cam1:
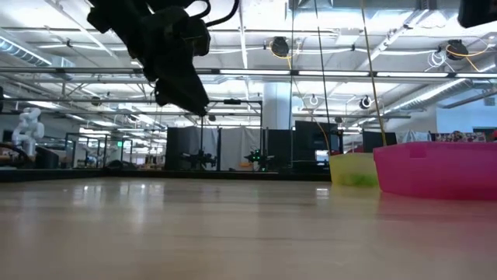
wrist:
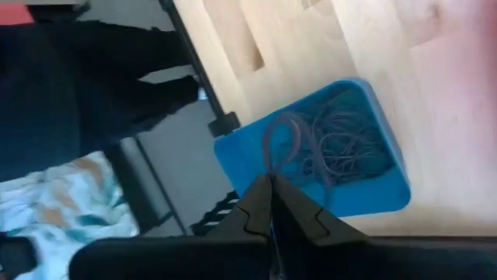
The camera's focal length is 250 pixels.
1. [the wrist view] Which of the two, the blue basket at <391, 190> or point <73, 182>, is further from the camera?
point <73, 182>
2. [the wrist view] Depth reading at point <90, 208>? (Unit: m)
1.83 m
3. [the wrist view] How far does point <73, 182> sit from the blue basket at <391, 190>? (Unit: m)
2.11 m
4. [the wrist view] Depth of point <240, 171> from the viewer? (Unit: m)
0.32 m
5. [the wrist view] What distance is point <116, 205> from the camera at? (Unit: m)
1.96 m
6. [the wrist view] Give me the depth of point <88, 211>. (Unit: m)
1.81 m
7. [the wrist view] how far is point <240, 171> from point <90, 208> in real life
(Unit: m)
1.95 m
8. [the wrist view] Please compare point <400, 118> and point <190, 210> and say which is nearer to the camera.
point <400, 118>
